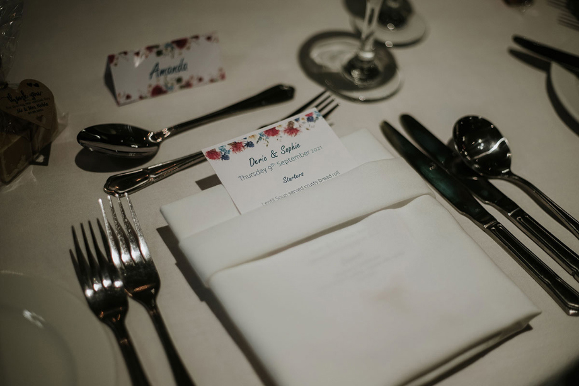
Question: Length of the silver cutlery @ (194, 158) (longest side) (inches)? Round it. Answer in JSON.
Answer: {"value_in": 7}

Question: how long the folded tent card @ (165, 67) is (inches)? Round it. Answer in JSON.
Answer: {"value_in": 4}

